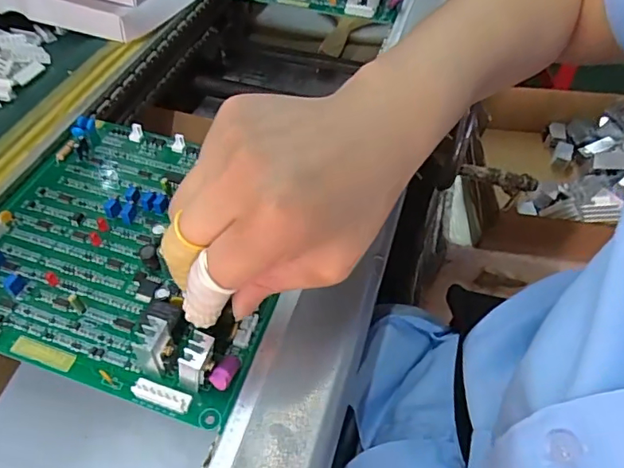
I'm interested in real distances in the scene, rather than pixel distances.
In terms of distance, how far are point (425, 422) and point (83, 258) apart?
0.742 feet

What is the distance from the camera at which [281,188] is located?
17.8 centimetres

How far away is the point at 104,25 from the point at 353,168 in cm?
31.4

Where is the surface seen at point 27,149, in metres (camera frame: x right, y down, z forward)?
(-0.194, -0.058, 0.329)

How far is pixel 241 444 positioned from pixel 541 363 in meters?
0.12

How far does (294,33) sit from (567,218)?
15.60 inches

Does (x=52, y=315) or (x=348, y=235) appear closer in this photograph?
(x=348, y=235)

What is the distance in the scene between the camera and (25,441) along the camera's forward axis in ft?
0.98

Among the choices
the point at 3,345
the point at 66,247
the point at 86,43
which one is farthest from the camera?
the point at 86,43

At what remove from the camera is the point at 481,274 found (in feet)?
2.15

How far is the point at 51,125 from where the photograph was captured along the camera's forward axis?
34.8 centimetres

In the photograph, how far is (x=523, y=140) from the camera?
747mm

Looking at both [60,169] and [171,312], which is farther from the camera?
[60,169]

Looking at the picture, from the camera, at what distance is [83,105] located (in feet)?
1.21

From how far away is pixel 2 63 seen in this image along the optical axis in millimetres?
370

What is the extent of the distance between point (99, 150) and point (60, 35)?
0.16 m

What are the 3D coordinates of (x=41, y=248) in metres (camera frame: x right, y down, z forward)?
(-0.159, 0.009, 0.284)

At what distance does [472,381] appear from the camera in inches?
11.98

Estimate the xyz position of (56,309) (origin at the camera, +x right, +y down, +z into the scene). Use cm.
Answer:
(-13.7, 4.0, 26.0)

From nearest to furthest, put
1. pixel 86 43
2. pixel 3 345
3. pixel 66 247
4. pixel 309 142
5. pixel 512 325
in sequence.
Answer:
pixel 309 142 → pixel 3 345 → pixel 66 247 → pixel 512 325 → pixel 86 43

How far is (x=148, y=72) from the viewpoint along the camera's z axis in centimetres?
42.0

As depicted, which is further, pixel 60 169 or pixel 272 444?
pixel 60 169

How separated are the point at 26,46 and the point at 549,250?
22.59 inches
